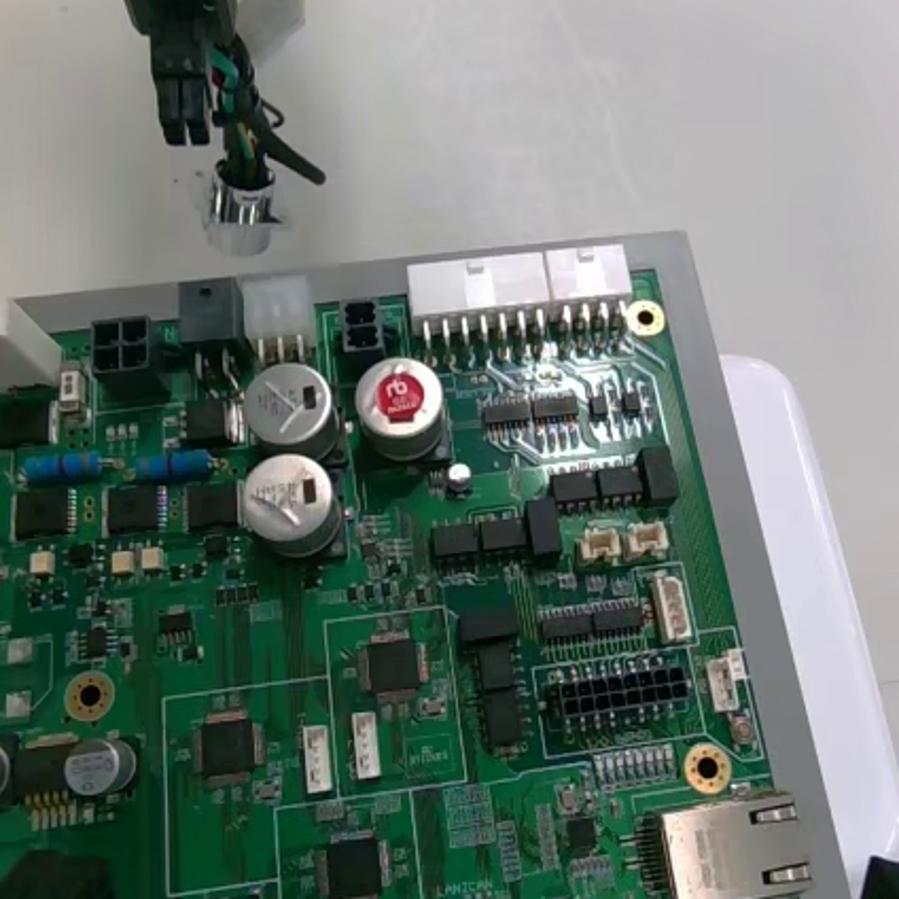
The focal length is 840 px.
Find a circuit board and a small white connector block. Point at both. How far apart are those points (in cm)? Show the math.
Circuit board: pixel (535, 671), depth ≈ 16.8 cm
Small white connector block: pixel (274, 316), depth ≈ 18.0 cm
Gap across the image ≈ 9.2 cm
Depth gap = 18.0 − 16.8 = 1.2 cm
Total distance = √(gap across the image² + depth gap²) = √(9.2² + 1.2²) = 9.3 cm
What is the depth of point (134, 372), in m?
0.169
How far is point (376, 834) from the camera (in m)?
0.157
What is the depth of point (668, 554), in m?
0.175
